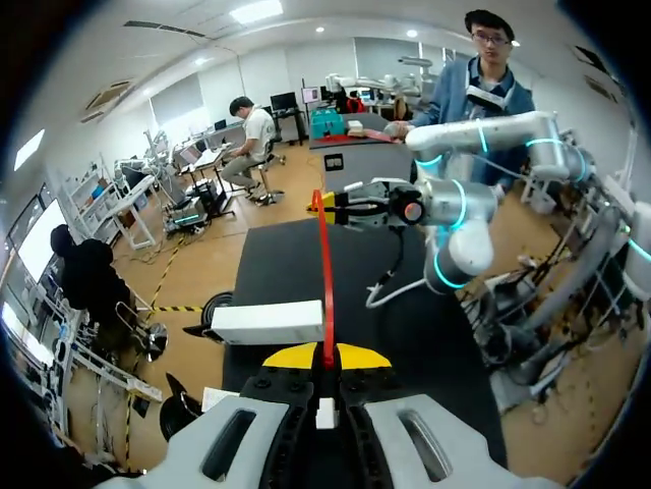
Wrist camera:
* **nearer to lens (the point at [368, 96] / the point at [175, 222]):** the point at [175, 222]
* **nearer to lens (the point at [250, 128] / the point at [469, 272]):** the point at [469, 272]
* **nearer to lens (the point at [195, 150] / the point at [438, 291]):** the point at [438, 291]
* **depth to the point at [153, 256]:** 2.1 m
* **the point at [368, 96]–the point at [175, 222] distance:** 4.6 m
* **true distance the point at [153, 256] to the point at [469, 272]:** 3.1 m
